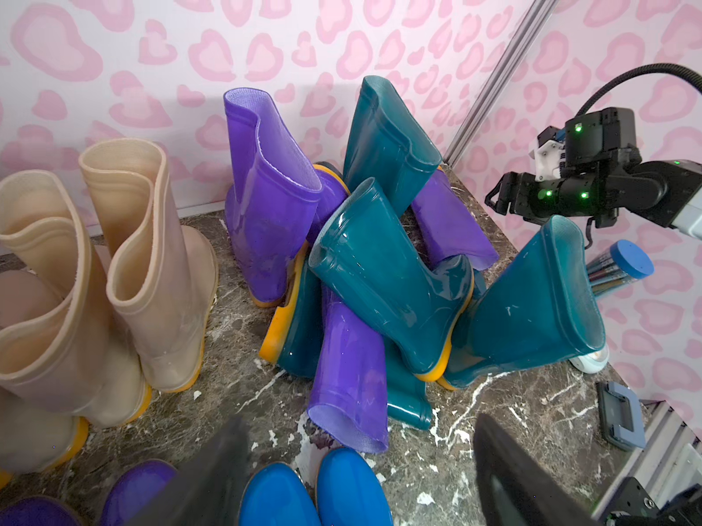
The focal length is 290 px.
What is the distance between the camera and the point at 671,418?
584mm

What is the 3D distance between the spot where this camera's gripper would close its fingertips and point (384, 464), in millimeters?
390

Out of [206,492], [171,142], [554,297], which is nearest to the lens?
[206,492]

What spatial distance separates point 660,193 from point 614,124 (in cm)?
10.1

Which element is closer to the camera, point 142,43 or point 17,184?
point 17,184

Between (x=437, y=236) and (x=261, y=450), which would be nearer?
(x=261, y=450)

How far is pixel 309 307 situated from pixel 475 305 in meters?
0.264

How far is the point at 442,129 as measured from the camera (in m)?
0.778

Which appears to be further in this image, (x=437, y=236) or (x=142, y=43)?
(x=437, y=236)

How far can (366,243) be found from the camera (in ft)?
1.305

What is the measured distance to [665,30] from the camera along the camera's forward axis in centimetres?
47.1

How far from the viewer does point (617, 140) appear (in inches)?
13.86

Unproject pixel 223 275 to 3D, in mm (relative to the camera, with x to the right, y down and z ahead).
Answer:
(-212, 19, 501)

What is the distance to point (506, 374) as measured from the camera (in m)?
0.539

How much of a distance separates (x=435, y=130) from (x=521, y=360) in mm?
617

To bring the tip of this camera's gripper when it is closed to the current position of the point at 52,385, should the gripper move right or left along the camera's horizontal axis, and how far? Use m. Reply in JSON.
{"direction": "left", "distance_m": 0.182}

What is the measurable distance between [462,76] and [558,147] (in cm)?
30.7

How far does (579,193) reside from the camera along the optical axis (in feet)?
1.282

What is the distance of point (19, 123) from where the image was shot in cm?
36.4

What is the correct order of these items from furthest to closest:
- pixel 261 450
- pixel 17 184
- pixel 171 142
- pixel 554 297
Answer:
pixel 171 142 → pixel 261 450 → pixel 554 297 → pixel 17 184

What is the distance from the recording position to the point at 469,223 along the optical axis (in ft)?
2.077

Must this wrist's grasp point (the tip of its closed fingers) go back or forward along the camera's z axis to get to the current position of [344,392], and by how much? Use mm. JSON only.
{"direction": "forward", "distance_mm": 204}

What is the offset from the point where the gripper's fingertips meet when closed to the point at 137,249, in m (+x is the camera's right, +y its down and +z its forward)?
(-0.150, -0.059, 0.112)

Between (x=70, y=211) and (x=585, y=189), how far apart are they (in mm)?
537

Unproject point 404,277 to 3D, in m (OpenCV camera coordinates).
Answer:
(0.079, 0.020, 0.434)

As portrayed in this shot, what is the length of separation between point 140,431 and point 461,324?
1.528 feet

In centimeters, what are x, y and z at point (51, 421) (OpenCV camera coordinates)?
(-29.0, 14.4, 29.4)
